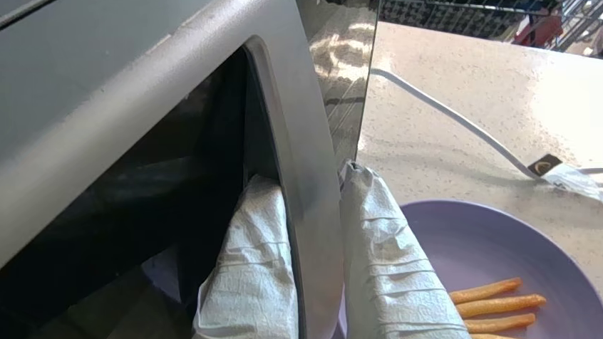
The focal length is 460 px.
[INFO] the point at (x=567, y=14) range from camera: 36 inches
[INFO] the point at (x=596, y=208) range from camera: 17 inches
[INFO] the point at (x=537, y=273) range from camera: 15 inches
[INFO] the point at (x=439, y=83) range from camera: 22 inches
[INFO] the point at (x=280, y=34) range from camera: 4 inches
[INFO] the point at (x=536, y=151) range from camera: 19 inches
